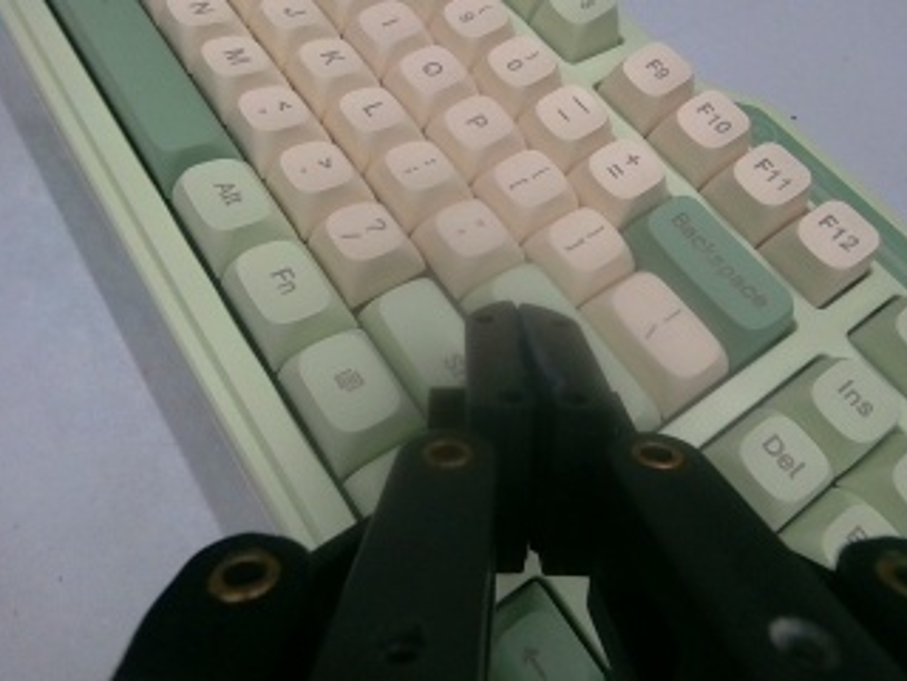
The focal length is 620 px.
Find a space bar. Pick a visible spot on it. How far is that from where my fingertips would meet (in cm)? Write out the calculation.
Where the fingertips would meet: pixel (515, 376), depth ~ 11.2 cm
Space bar: pixel (165, 114), depth ~ 13.0 cm
Forward = object depth - fingertip depth = 13.0 - 11.2 = 1.8 cm
Right of the fingertips ~ -7.2 cm
Down from the fingertips ~ -5.4 cm
Straight-line distance = sqrt(forward**2 + right**2 + down**2) = sqrt(1.8**2 + (-7.2)**2 + (-5.4)**2) = 9.2 cm
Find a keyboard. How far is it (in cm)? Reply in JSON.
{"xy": [372, 165], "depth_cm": 13.1}
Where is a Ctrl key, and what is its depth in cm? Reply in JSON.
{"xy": [539, 651], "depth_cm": 8.4}
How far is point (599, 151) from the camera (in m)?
0.135
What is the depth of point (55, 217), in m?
0.144
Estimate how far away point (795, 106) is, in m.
0.216
